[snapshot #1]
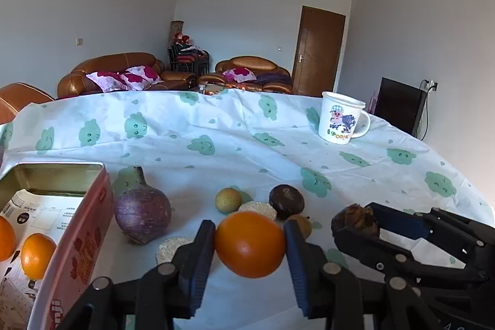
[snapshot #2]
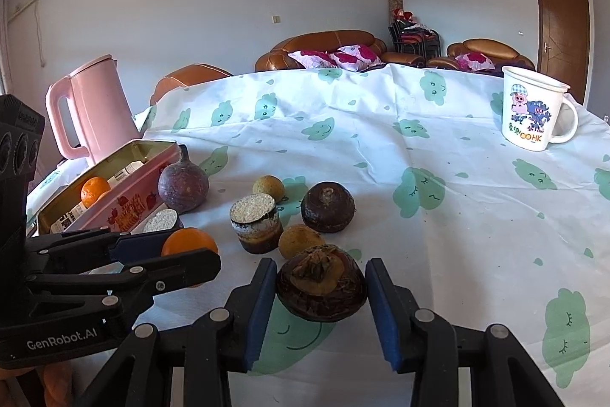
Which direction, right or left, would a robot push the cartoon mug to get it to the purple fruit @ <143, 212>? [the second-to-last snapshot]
Left.
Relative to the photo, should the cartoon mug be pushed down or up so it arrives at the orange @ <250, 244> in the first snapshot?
Down.
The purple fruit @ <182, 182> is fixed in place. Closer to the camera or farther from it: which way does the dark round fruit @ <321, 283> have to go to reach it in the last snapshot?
Farther.
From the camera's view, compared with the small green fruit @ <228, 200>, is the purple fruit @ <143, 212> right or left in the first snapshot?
Left.
